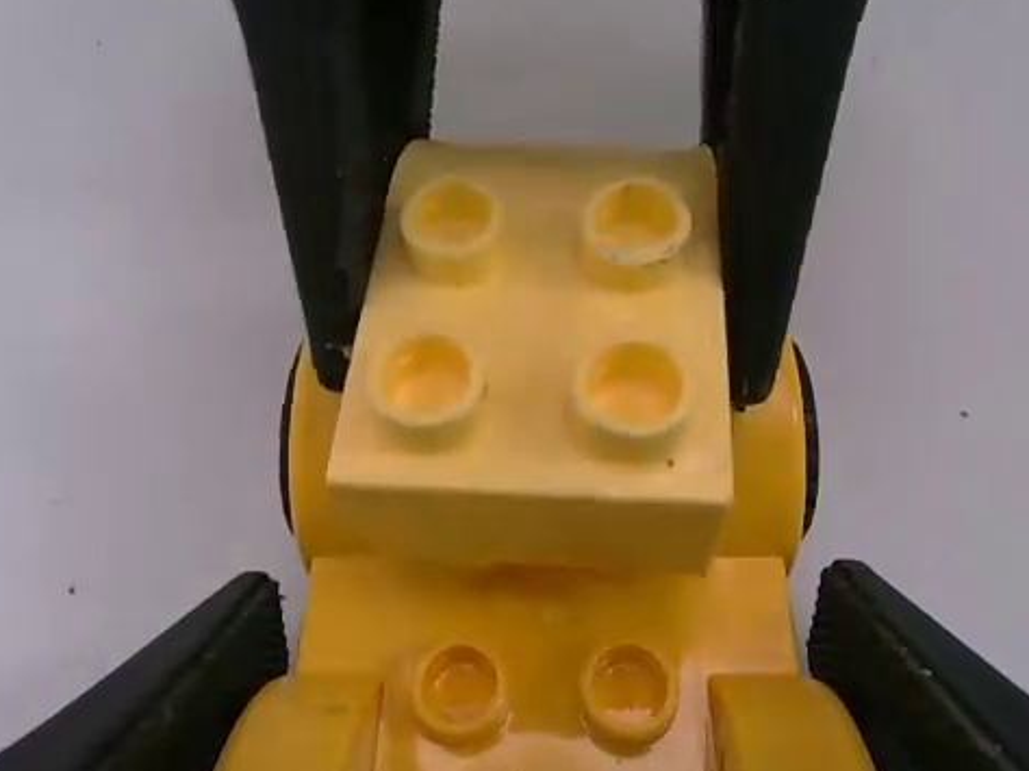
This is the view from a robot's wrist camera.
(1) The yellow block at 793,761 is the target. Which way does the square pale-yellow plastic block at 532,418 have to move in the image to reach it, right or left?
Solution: Right.
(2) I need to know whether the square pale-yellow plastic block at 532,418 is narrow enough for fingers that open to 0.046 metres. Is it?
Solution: Yes.
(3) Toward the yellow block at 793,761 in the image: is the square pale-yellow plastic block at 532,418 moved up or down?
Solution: Down.
